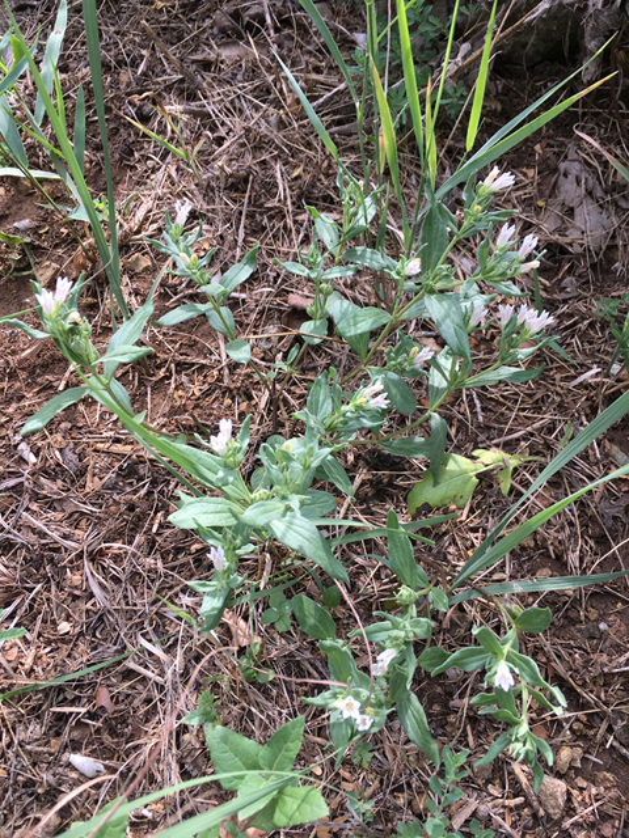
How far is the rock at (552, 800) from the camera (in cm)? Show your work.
Edges: (552, 776), (552, 819)
Physical size ≈ 1.9 cm
Size in pixels = 819 − 776 = 43 px
Focal length ≈ 690 px
Distance = focal length × physical size / size in pixels = 690 × 1.9 / 43 = 30.5 cm
